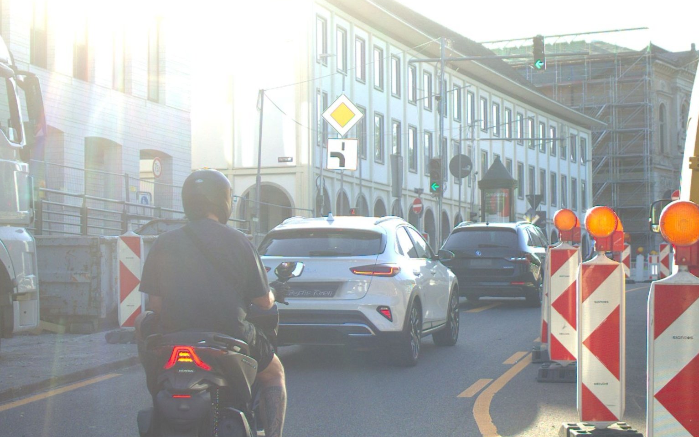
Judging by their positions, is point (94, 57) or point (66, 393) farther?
point (94, 57)

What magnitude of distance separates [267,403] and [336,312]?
6.78m

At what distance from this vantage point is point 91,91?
40449 millimetres

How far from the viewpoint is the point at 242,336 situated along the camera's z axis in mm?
7688

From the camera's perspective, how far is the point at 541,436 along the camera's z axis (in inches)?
417

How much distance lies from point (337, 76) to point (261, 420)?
53.5 metres

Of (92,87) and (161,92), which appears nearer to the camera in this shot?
(92,87)

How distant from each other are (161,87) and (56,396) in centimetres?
3273

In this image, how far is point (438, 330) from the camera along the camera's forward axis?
1608 centimetres

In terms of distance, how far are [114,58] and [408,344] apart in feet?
93.6

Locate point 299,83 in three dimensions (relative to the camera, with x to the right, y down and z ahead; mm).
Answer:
(-1917, -5132, 59835)

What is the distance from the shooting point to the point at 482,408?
12104 millimetres

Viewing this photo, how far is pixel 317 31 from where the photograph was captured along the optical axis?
5954cm

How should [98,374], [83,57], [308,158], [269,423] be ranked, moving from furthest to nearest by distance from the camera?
[308,158] > [83,57] > [98,374] > [269,423]

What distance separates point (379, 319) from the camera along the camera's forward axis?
14598 mm

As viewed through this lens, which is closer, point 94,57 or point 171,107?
point 94,57

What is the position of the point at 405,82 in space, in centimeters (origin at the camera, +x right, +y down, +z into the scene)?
(250, -607, 7009)

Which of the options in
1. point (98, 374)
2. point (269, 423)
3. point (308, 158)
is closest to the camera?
point (269, 423)

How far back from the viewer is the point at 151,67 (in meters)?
44.2

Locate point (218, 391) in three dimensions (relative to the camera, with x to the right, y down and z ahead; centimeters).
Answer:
(-61, 81, 733)

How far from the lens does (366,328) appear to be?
1461 centimetres

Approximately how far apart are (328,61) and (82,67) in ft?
68.2

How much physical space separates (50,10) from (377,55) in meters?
29.4
